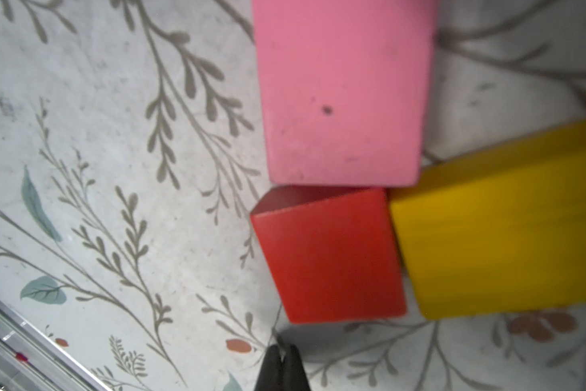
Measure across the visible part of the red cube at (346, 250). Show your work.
Actual span ≈ 2.9 cm
Edges: (267, 262), (395, 243)
Apparent span = √((395 − 267)² + (262 − 243)²) = 129 px
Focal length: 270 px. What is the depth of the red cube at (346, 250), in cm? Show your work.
Distance from the camera = focal length × actual span / apparent span = 270 × 2.9 / 129 = 6.1 cm
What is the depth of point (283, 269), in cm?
6.4
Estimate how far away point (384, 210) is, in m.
0.052
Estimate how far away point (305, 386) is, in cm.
7.4
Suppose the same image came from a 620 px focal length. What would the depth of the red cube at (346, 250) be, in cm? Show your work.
Distance from the camera = focal length × actual span / apparent span = 620 × 2.9 / 129 = 13.9 cm
